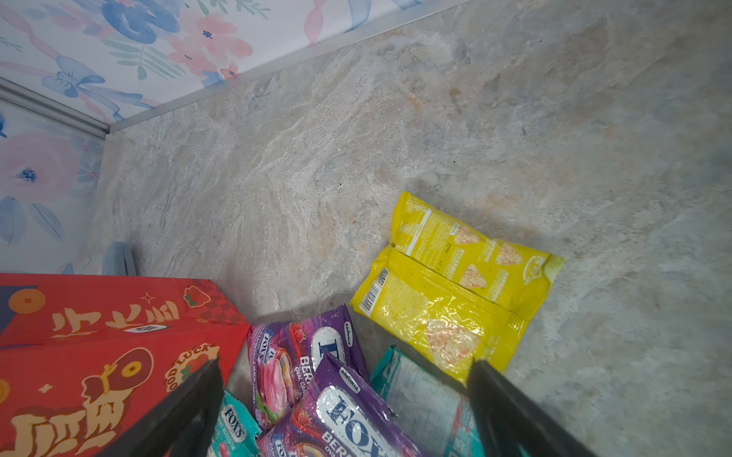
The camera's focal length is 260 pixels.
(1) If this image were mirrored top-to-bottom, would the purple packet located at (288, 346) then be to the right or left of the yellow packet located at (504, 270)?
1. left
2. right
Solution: 1
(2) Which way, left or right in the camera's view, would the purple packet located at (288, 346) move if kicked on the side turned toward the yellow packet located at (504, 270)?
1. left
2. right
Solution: 1
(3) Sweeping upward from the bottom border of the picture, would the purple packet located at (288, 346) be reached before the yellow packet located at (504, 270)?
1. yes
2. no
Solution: 1
